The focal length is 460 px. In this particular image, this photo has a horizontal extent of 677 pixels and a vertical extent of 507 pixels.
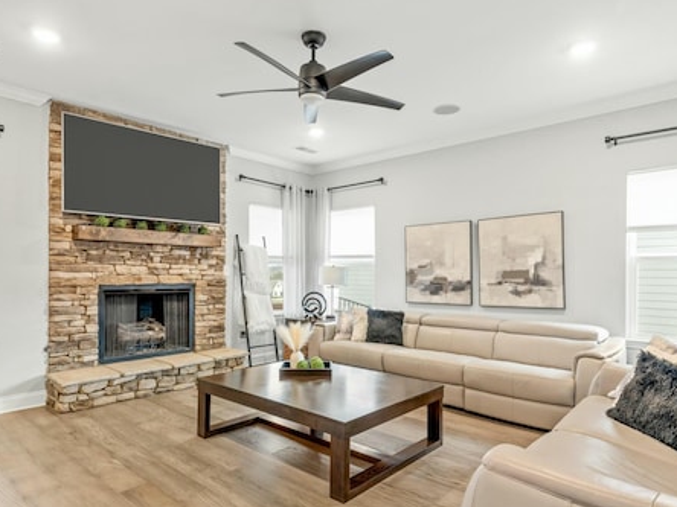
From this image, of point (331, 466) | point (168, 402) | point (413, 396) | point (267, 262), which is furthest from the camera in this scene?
point (267, 262)

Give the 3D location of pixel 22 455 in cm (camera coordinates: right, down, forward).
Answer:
(-211, 135, 297)

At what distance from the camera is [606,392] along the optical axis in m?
2.89

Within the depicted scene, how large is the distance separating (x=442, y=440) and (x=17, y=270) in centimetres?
394

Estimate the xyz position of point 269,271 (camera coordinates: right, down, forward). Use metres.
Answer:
(-0.95, 0.26, 6.31)

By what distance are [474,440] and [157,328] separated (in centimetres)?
360

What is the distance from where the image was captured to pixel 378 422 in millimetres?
2633

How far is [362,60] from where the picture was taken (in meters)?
2.81

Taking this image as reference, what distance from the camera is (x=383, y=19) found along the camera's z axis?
3036 mm

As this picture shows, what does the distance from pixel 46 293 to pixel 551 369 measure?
4.61 meters

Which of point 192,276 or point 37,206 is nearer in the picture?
point 37,206

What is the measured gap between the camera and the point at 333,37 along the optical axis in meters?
3.24

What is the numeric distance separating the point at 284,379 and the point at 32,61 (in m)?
3.13

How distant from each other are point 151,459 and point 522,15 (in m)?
3.70

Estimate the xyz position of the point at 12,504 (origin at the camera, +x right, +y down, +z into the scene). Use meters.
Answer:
(-1.72, 1.33, 2.34)

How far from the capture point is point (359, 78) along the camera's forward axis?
3922mm

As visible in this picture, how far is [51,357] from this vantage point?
4.28 m

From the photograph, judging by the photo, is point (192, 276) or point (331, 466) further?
point (192, 276)

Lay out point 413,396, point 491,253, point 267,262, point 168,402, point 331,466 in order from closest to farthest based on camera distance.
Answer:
point 331,466 < point 413,396 < point 168,402 < point 491,253 < point 267,262

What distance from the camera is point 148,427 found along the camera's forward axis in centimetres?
354

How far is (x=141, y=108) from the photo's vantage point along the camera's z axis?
15.5ft

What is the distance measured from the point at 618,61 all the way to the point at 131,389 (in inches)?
196

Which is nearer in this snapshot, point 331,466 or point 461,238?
point 331,466
